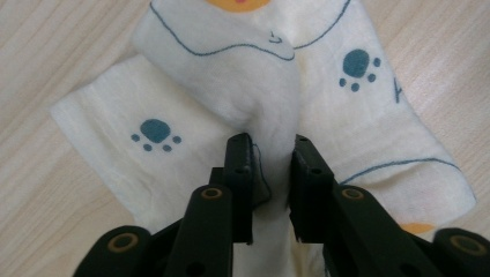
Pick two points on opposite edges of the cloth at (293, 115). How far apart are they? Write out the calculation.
Actual span ≈ 12.3 cm
Opposite edges: (131, 212), (386, 61)
Span in the image = √((386 - 131)² + (212 - 61)²) = 296 px
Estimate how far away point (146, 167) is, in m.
0.10
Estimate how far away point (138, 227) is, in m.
0.06
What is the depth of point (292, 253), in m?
0.10
